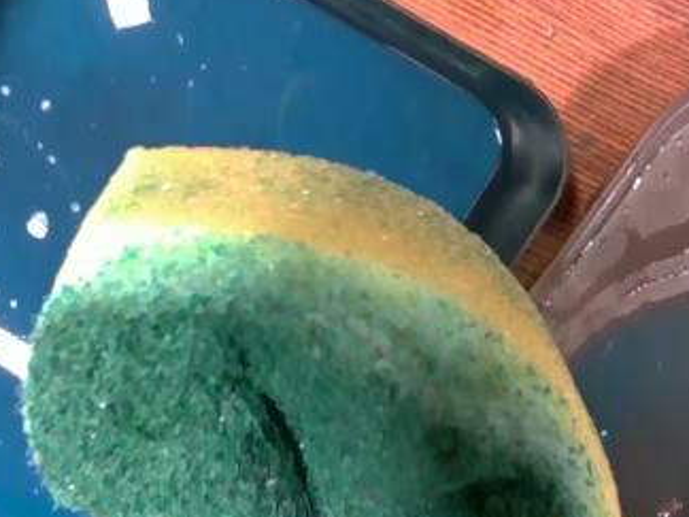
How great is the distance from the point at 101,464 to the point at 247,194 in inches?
1.13

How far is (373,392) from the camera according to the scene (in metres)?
0.060

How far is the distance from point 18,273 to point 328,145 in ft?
0.384

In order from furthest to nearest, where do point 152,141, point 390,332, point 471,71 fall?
point 152,141
point 471,71
point 390,332

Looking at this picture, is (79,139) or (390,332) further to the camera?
(79,139)

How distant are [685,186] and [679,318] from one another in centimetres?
4.6

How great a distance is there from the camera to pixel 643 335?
243mm

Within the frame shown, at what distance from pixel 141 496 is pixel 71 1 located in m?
0.191

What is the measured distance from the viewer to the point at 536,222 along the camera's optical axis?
195 mm

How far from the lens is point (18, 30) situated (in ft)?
0.700

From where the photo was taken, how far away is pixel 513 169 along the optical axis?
21.8 centimetres

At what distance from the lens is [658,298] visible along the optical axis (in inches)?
9.40

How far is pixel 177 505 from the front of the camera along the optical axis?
0.062 meters

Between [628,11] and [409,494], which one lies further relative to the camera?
[628,11]

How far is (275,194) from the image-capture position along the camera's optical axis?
6.6cm

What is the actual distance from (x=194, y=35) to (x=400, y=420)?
0.181 metres

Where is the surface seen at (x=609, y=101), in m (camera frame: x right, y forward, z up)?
(0.084, 0.224, 0.050)

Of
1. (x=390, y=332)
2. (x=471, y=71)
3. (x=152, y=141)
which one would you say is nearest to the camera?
(x=390, y=332)

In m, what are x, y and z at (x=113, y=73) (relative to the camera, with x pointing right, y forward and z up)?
(-0.073, 0.217, 0.059)

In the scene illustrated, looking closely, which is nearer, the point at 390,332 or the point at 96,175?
the point at 390,332

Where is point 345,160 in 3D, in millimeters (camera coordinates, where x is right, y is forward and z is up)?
(0, 224, 31)

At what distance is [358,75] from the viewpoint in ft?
0.708

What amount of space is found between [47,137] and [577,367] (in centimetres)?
19.7
